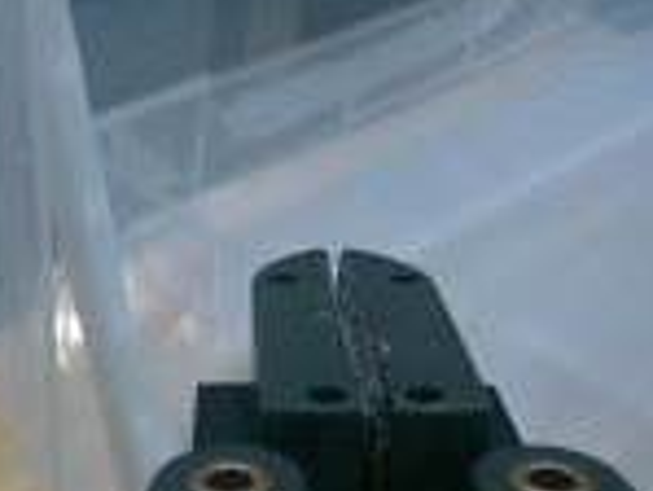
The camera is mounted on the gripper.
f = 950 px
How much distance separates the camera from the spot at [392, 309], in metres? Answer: 0.111
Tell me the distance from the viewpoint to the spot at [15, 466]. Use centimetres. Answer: 36.3
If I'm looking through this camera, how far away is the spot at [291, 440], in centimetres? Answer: 8.6
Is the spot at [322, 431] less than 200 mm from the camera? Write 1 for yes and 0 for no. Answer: 1
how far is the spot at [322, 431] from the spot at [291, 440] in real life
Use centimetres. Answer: 0.3
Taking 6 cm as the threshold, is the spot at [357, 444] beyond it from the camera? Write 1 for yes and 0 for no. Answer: 1
